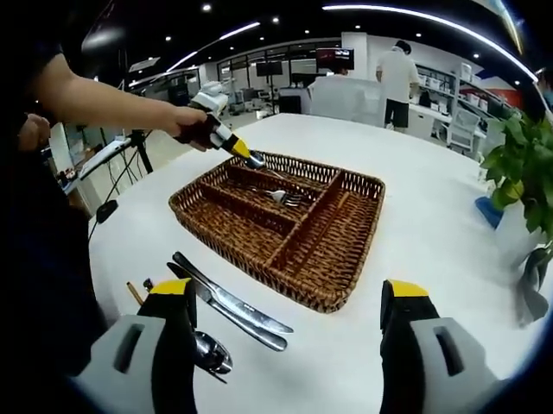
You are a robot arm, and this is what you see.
What is the distance between the camera and the point at (x=347, y=113)? [inches] Roughly is fine. Maybe 36 inches.
the point at (x=387, y=267) or the point at (x=239, y=50) nearer to camera The point at (x=387, y=267) sits closer.
Find the distance between the point at (x=160, y=291) and the camera. [inches] Roughly is fine. Looks like 3 inches.
So how far is the point at (x=387, y=267) from the point at (x=267, y=303)? [inches] Roughly is fine. About 7 inches, straight-line.
What depth would a depth sensor at the camera report for the point at (x=267, y=303)? [inches] Roughly is fine. About 8 inches from the camera.
What's the 3D distance the point at (x=264, y=343) to the point at (x=160, y=291)? [inches] Roughly is fine. roughly 6 inches
Find out if the point at (x=264, y=343) is farther than 10 inches from the camera no
